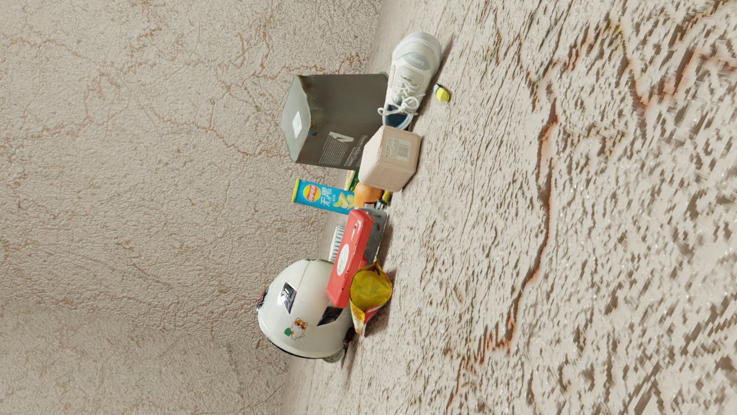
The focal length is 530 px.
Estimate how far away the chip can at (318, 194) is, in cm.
149.5
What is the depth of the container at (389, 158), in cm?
98.8
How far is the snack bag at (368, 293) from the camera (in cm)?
99.0
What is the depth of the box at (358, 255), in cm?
109.3
